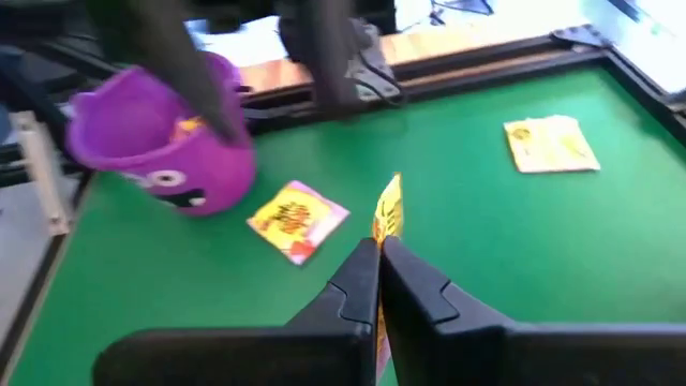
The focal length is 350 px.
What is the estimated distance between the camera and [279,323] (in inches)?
12.69

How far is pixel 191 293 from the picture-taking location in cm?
35.3

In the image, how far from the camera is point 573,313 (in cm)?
29.2

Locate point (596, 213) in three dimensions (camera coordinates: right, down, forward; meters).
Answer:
(0.248, 0.021, 0.344)

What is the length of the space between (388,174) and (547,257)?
18.4 centimetres

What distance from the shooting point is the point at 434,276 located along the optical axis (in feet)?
0.250

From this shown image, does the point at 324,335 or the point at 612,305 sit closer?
the point at 324,335

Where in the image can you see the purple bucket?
(162,145)

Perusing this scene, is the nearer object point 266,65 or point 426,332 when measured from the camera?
point 426,332

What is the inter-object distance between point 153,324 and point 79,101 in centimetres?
23.2

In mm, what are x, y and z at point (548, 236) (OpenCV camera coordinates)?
(194, 42, 337)

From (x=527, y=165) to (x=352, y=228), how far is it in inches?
8.23

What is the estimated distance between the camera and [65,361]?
0.329 metres

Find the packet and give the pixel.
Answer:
(388, 208)

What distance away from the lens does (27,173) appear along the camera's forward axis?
49.7 centimetres

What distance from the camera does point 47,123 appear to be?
429mm

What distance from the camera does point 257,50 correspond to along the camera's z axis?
2.099 feet

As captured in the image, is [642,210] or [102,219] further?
[102,219]

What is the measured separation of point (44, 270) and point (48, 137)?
166 mm
